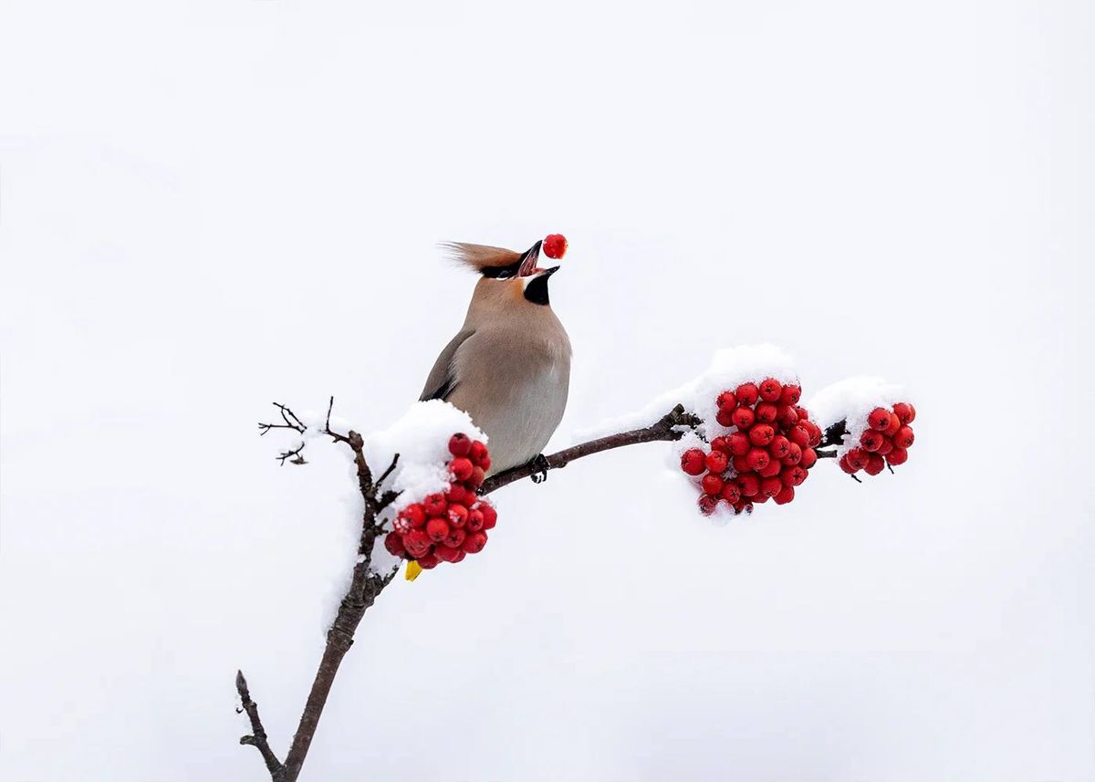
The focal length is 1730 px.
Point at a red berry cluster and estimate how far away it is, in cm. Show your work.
Position in the image: (756, 448)
Edge pixels: (703, 512), (801, 391)
Span in the image = √((801 - 703)² + (512 - 391)²) = 156 px
Physical span ≈ 6.6 cm
Depth = focal length × physical span / span in the image = 1730 × 6.6 / 156 = 73.2 cm
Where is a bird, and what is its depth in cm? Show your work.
Position in the image: (507, 355)
Edge pixels: (500, 247), (511, 466)
Span in the image = √((511 - 500)² + (466 - 247)²) = 219 px
Physical span ≈ 11.6 cm
Depth = focal length × physical span / span in the image = 1730 × 11.6 / 219 = 91.6 cm
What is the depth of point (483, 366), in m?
0.913
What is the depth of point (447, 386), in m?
0.927
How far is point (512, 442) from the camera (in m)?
0.890
